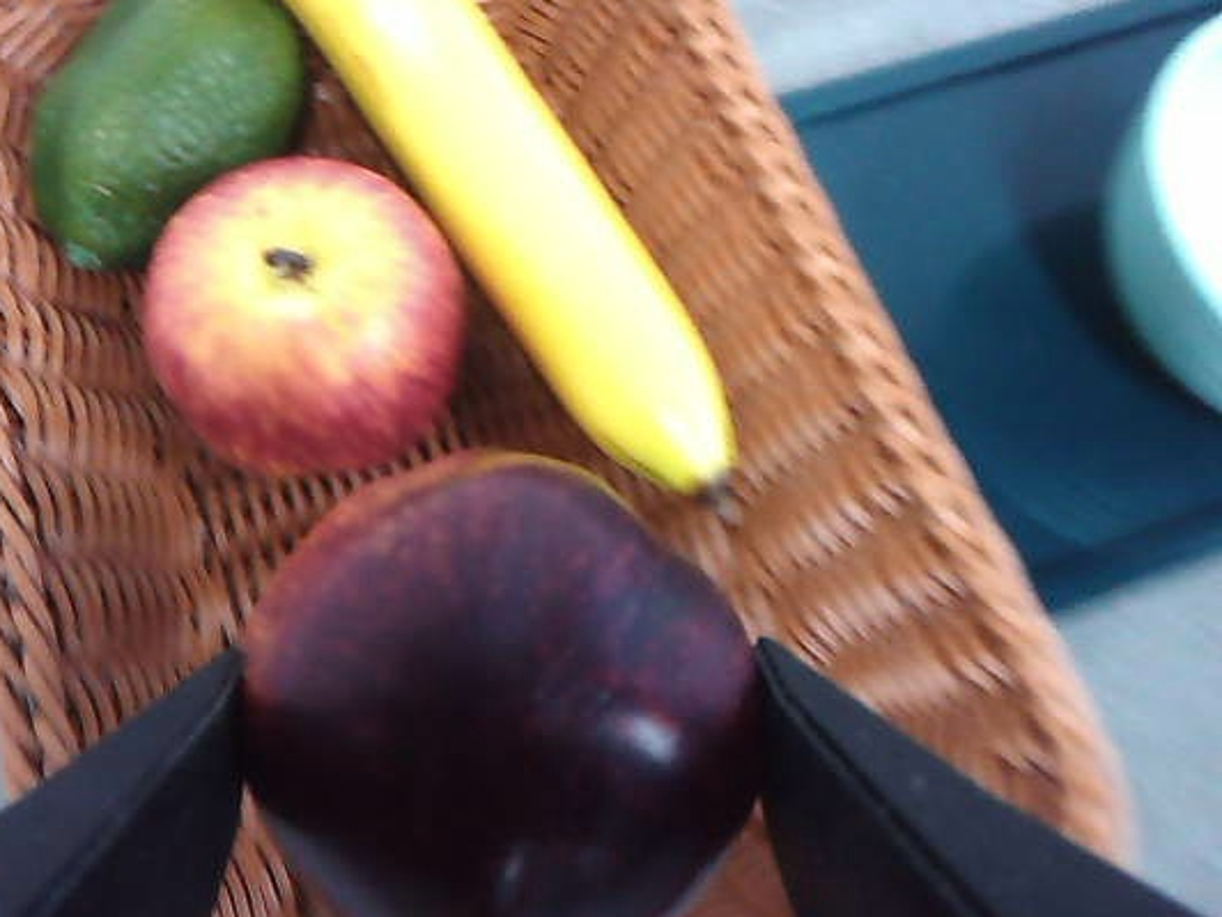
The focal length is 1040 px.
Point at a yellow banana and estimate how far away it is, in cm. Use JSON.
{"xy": [488, 173], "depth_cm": 24.9}
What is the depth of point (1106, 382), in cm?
28.9
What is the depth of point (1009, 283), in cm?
29.9
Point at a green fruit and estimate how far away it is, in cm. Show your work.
Location: (166, 104)
Endpoints: (35, 198), (284, 9)
Size in the image = sqrt((284 - 35)^2 + (198 - 9)^2) = 313 px
Real size: about 7.6 cm
Depth = focal length * real size / size in the image = 1040 * 7.6 / 313 = 25.3 cm
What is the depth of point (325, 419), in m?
0.215
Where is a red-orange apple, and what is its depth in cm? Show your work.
Location: (306, 306)
Endpoints: (141, 316), (465, 316)
Size in the image = 465 - 141 = 324 px
Real size: about 6.9 cm
Depth = focal length * real size / size in the image = 1040 * 6.9 / 324 = 22.1 cm
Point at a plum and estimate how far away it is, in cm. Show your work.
Location: (501, 725)
Endpoints: (298, 551), (694, 893)
Size in the image = sqrt((694 - 298)^2 + (893 - 551)^2) = 523 px
Real size: about 5.4 cm
Depth = focal length * real size / size in the image = 1040 * 5.4 / 523 = 10.7 cm
